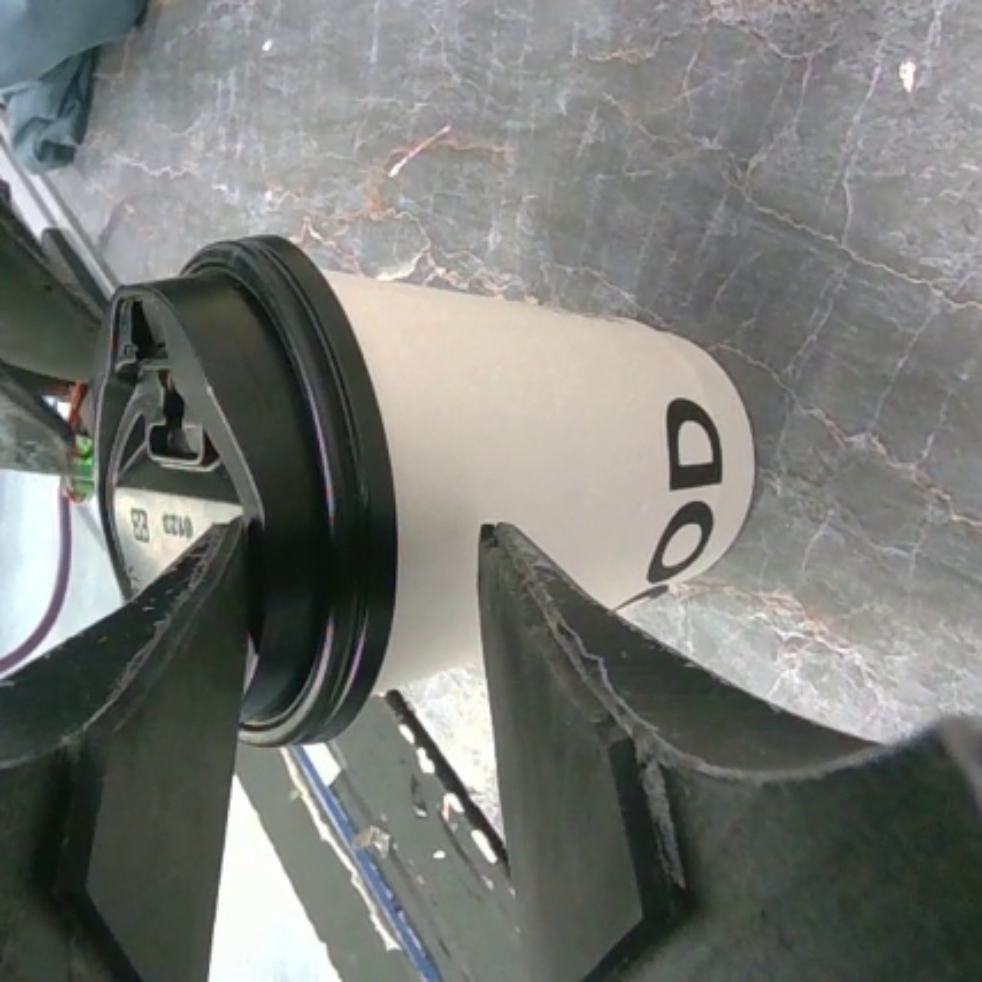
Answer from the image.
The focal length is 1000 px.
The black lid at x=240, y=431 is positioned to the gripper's left.
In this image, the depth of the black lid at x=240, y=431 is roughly 14.1 centimeters.
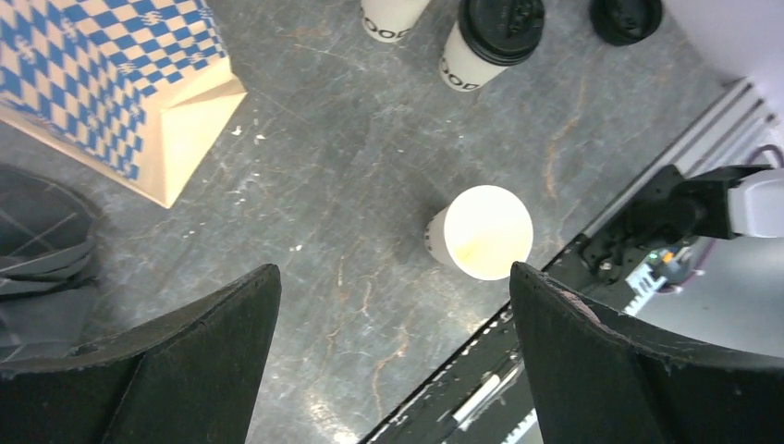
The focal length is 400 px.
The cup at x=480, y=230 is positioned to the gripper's right.
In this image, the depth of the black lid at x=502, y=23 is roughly 38.4 centimeters.
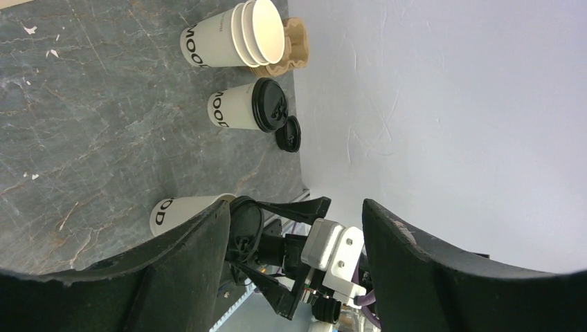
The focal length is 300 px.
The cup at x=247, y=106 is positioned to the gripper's left.
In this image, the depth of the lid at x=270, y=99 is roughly 47.5 centimeters.
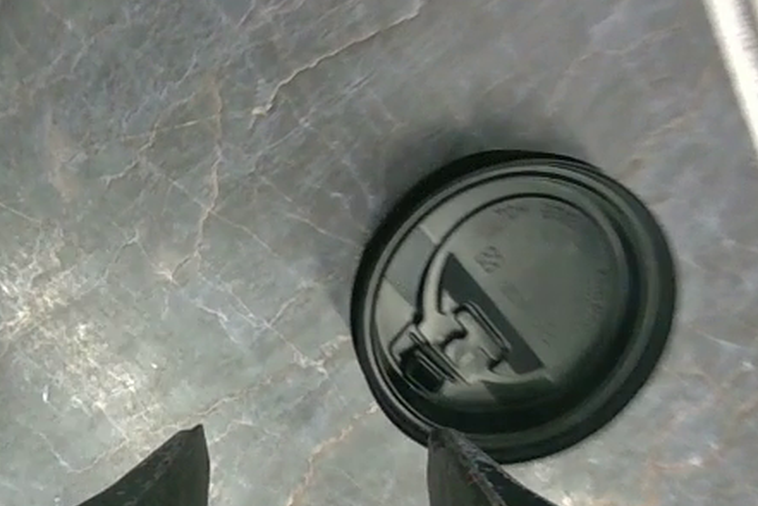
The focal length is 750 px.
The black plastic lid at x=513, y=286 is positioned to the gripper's right.
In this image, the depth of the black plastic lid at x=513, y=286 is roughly 22.0 centimeters.
